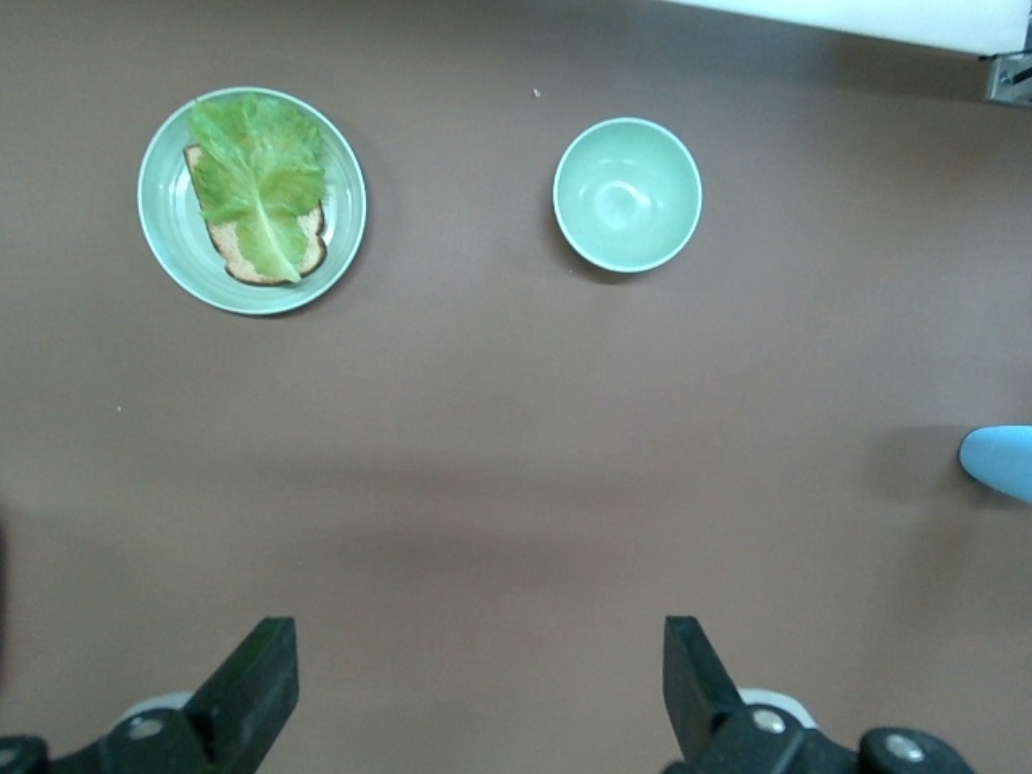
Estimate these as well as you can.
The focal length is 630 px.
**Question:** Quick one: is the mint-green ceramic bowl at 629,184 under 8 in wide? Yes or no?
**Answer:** yes

